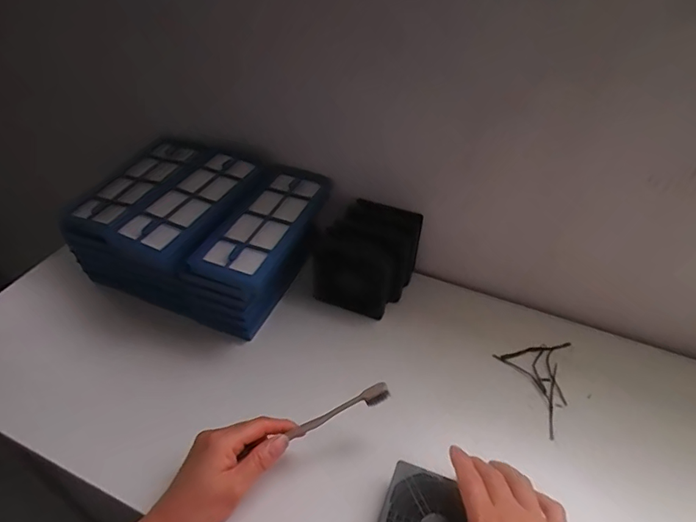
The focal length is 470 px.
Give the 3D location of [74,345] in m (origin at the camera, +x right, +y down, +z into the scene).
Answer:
(-0.350, 0.108, 0.605)

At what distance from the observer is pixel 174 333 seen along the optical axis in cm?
61.2

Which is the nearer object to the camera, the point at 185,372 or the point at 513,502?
the point at 513,502

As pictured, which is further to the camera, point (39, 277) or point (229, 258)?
point (39, 277)

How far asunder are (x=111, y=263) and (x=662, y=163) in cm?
60.5

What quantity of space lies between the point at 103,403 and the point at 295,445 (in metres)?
0.32

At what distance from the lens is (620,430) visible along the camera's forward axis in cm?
63.2

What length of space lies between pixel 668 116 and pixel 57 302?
71.7 centimetres

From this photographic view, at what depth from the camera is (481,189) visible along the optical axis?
0.55 m

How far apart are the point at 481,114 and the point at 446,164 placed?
68mm

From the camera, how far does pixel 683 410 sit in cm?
60.6

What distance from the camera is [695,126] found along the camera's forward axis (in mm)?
412

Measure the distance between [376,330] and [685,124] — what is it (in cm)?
37.6

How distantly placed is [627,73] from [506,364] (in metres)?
0.32

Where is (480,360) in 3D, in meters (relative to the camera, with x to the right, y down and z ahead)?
(0.155, 0.116, 0.551)

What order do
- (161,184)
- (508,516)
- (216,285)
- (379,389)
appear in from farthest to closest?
(161,184) > (216,285) > (379,389) > (508,516)

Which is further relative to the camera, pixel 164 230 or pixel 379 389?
pixel 164 230

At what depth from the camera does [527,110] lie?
0.49m

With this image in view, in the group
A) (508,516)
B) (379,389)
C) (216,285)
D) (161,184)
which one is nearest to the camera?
(508,516)

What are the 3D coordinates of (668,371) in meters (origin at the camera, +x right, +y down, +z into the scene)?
(0.411, 0.141, 0.607)

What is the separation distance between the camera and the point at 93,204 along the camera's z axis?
57.5 cm

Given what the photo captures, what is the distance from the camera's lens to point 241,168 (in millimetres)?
610

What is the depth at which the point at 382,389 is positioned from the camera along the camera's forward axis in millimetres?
441
